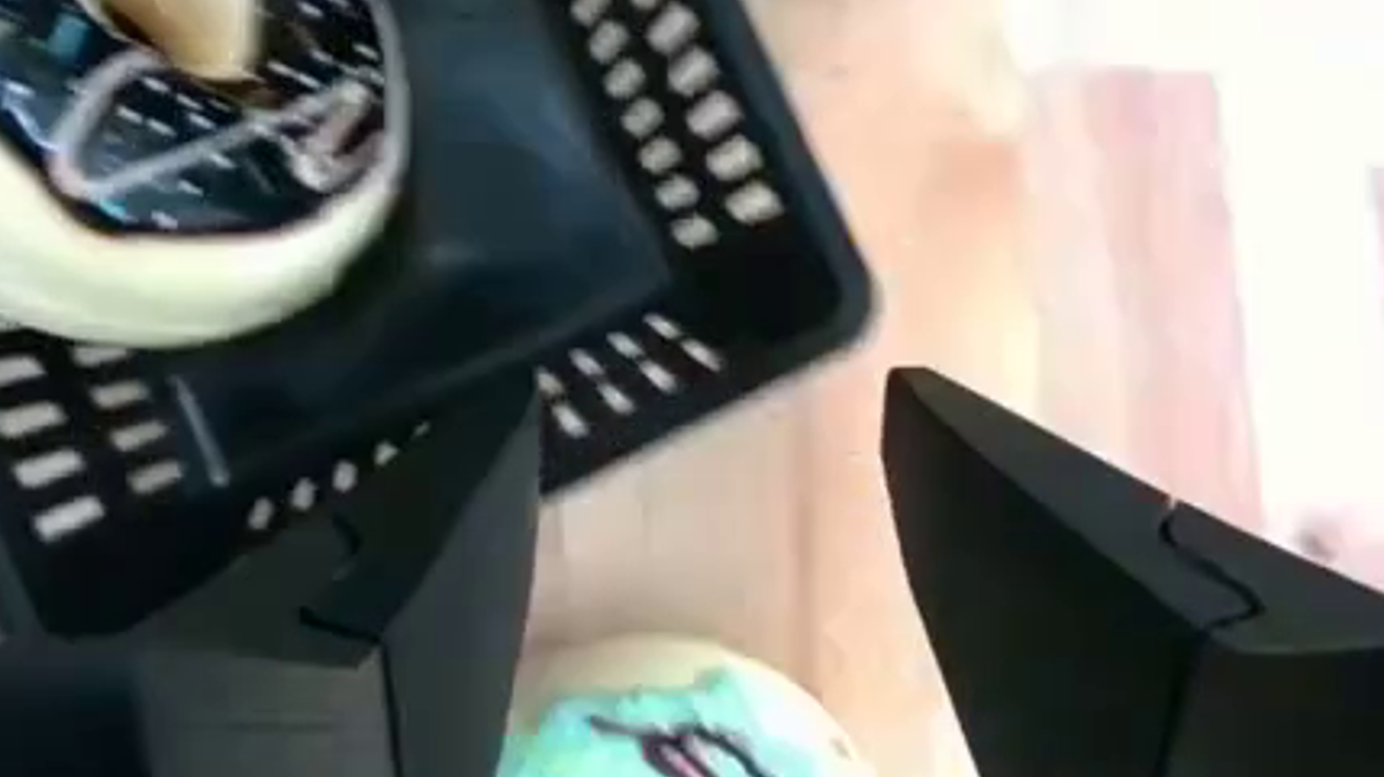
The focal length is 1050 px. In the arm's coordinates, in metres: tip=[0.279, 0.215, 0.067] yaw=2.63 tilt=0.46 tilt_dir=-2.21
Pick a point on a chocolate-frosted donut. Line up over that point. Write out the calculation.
Chocolate-frosted donut: at (95, 33)
Going straight down, the gripper lands at: (705, 412)
Gap right in the image: about -0.075 m
Gap up in the image: about 0.046 m
Image right, in the arm's axes = (cos(yaw), sin(yaw)) = (cos(2.63), sin(2.63)) = (-0.872, 0.490)
Image up, in the arm's axes = (-sin(yaw), cos(yaw)) = (-0.490, -0.872)
Move = gap right * image right + gap up * image up = -0.075 * (-0.872, 0.490) + 0.046 * (-0.490, -0.872) = (0.043, -0.077) m
Goal = tip + move = (0.279, 0.215) + (0.043, -0.077) = (0.322, 0.138) m
Distance to move = sqrt(0.043^2 + (-0.077)^2) = 0.088 m
Lined up before the move (within 0.02 m)? 0.088 >= 0.02, so no
